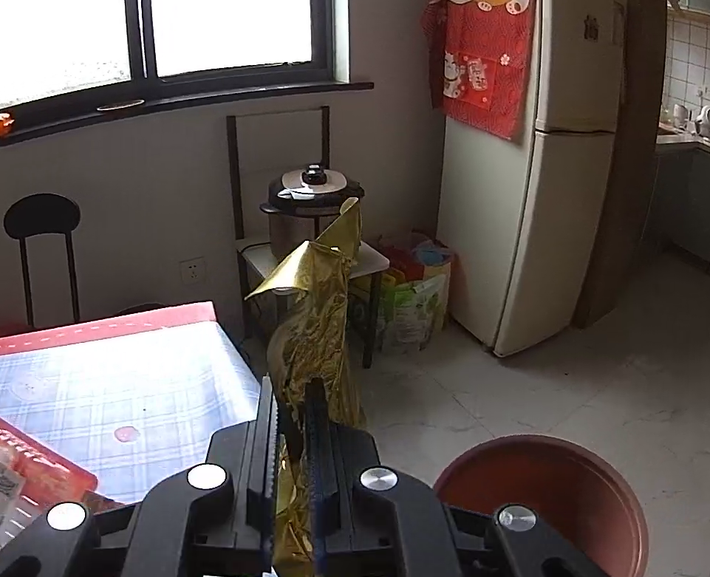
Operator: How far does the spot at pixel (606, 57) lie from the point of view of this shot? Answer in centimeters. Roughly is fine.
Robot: 122 centimeters.
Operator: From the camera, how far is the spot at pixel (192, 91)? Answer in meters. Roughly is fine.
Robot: I'd say 1.32 meters.
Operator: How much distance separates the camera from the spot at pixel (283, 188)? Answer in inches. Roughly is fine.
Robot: Around 49 inches.
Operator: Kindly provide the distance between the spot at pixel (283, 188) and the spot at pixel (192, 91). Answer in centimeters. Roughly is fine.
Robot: roughly 49 centimeters
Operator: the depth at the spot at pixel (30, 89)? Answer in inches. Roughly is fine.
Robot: I'd say 41 inches.
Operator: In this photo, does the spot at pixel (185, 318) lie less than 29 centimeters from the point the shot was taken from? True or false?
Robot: False
